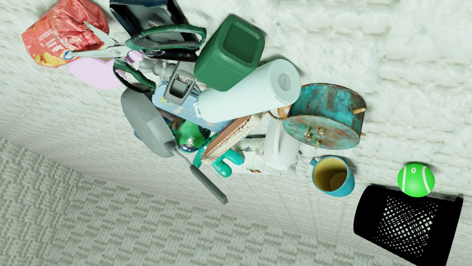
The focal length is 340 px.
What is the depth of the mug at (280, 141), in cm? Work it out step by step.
Endpoints: (282, 119), (282, 170)
True span ~ 9.7 cm
Span in pixels = 170 - 119 = 51 px
Depth = focal length * true span / span in pixels = 340 * 9.7 / 51 = 64.7 cm
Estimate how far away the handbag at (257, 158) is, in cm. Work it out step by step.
Endpoints: (223, 159), (297, 163)
True span ~ 18.2 cm
Span in pixels = sqrt((297 - 223)**2 + (163 - 159)**2) = 74 px
Depth = focal length * true span / span in pixels = 340 * 18.2 / 74 = 83.6 cm
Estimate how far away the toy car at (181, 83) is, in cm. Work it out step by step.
Endpoints: (192, 62), (173, 103)
True span ~ 7.2 cm
Span in pixels = sqrt((192 - 173)**2 + (103 - 62)**2) = 45 px
Depth = focal length * true span / span in pixels = 340 * 7.2 / 45 = 54.4 cm
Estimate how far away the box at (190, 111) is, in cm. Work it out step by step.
Endpoints: (155, 89), (231, 122)
True span ~ 16.3 cm
Span in pixels = sqrt((231 - 155)**2 + (122 - 89)**2) = 83 px
Depth = focal length * true span / span in pixels = 340 * 16.3 / 83 = 66.8 cm
